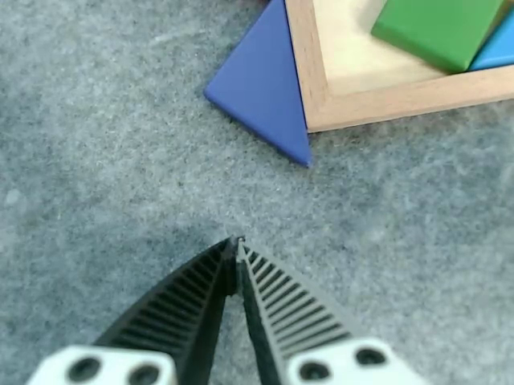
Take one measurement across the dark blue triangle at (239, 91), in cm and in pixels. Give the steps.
Real span: about 3.3 cm
Endpoints: (206, 97), (298, 81)
Span in the image = sqrt((298 - 206)^2 + (97 - 81)^2) = 93 px
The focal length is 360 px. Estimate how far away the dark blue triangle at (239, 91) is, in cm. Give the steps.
Distance = focal length * real span / span in the image = 360 * 3.3 / 93 = 12.8 cm
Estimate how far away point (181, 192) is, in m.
0.14
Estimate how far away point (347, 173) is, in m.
0.13
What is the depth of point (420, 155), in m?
0.13
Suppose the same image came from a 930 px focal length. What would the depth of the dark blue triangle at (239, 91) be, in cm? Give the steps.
Distance = focal length * real span / span in the image = 930 * 3.3 / 93 = 33.0 cm
